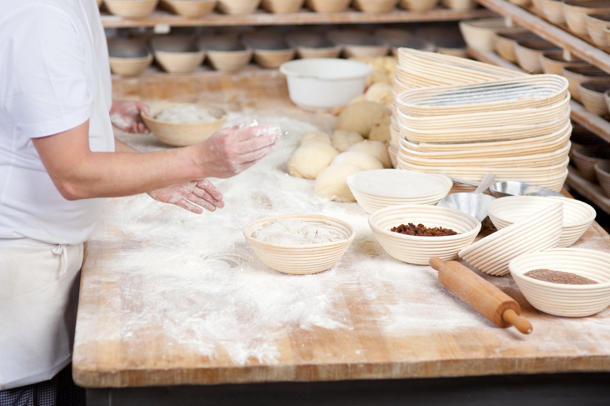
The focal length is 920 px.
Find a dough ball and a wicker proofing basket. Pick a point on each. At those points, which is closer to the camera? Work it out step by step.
Dough ball: at (362, 117), depth ≈ 267.5 cm
Wicker proofing basket: at (302, 252), depth ≈ 178.4 cm
Comparison: 178.4 < 267.5
Closer to the camera: wicker proofing basket
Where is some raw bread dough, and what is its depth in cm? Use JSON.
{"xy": [294, 233], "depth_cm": 187.4}
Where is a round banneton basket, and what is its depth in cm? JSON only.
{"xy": [423, 243], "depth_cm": 183.7}
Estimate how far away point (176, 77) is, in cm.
339.0
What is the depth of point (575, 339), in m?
1.650
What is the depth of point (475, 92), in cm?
221.1
